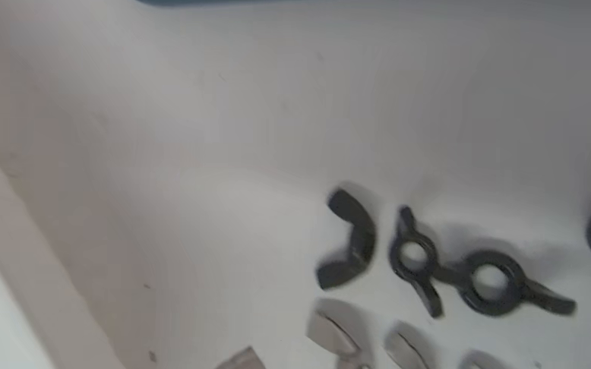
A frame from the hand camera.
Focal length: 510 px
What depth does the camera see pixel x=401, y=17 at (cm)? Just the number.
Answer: 20.2
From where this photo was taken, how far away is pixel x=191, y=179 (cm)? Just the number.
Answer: 19.7
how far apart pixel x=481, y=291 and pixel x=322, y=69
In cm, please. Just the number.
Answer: 8.7
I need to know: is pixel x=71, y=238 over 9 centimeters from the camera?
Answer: yep
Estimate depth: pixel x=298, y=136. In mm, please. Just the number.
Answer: 200
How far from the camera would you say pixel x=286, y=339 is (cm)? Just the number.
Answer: 19.9
